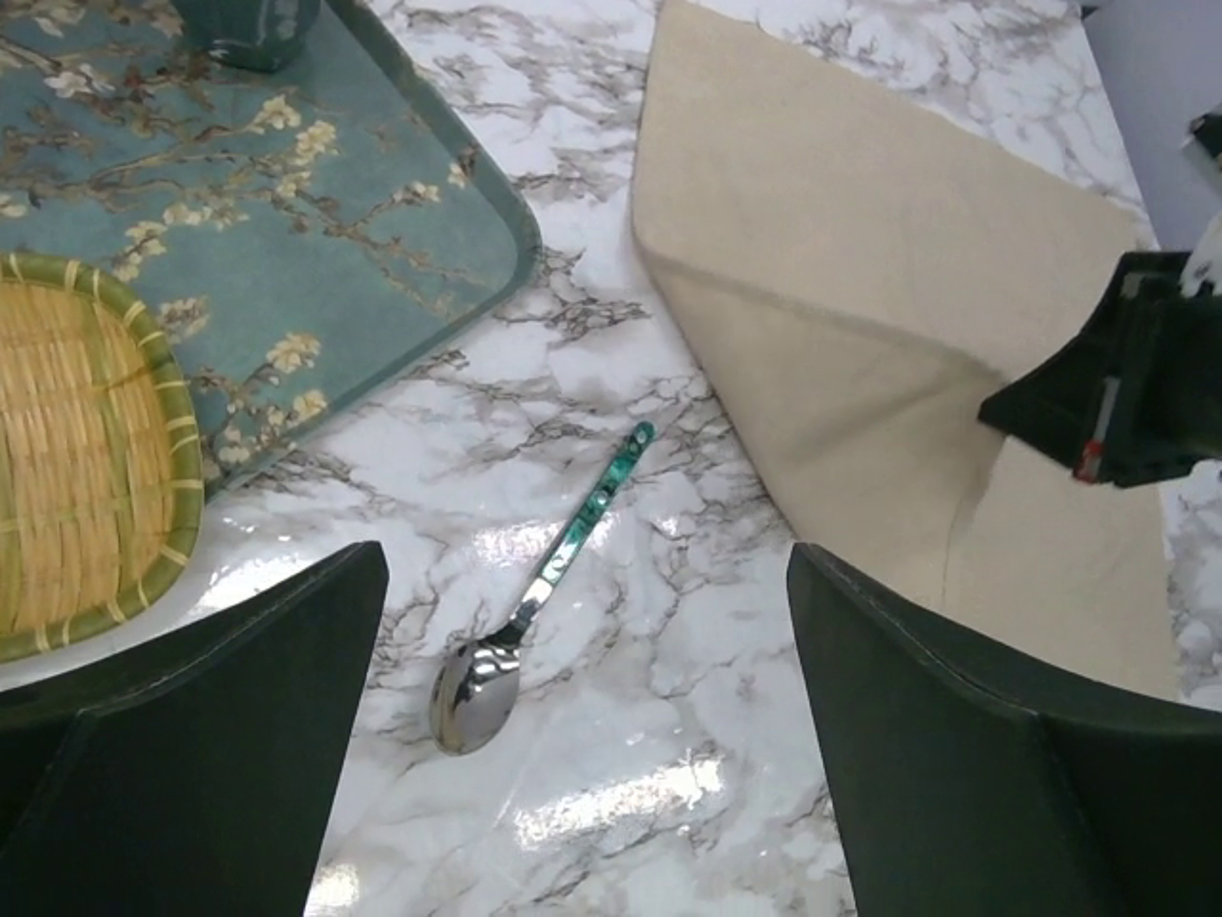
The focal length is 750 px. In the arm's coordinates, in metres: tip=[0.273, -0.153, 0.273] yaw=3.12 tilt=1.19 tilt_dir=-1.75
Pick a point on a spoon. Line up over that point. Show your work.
Spoon: pixel (472, 698)
Where the gripper would land: (418, 640)
Offset right in the image ≈ 0.024 m
Offset up in the image ≈ -0.028 m
Image right, in the arm's axes = (cos(yaw), sin(yaw)) = (cos(3.12), sin(3.12)) = (-1.000, 0.022)
Image up, in the arm's axes = (-sin(yaw), cos(yaw)) = (-0.022, -1.000)
Move = offset right × image right + offset up × image up = 0.024 × (-1.000, 0.022) + (-0.028) × (-0.022, -1.000) = (-0.023, 0.029) m
New position = tip + move = (0.273, -0.153) + (-0.023, 0.029) = (0.250, -0.124) m
Distance to move = √((-0.023)² + 0.029²) = 0.037 m
Lined up before the move (within 0.02 m)? 0.037 ≥ 0.02, so no
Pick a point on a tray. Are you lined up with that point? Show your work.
Tray: pixel (312, 224)
Where the gripper would land: (418, 640)
Offset right in the image ≈ -0.073 m
Offset up in the image ≈ 0.216 m
Image right, in the arm's axes = (cos(yaw), sin(yaw)) = (cos(3.12), sin(3.12)) = (-1.000, 0.022)
Image up, in the arm's axes = (-sin(yaw), cos(yaw)) = (-0.022, -1.000)
Move = offset right × image right + offset up × image up = -0.073 × (-1.000, 0.022) + 0.216 × (-0.022, -1.000) = (0.068, -0.218) m
New position = tip + move = (0.273, -0.153) + (0.068, -0.218) = (0.341, -0.371) m
Distance to move = √(0.068² + (-0.218)²) = 0.228 m
Lined up (within 0.02 m)? 0.228 ≥ 0.02, so no
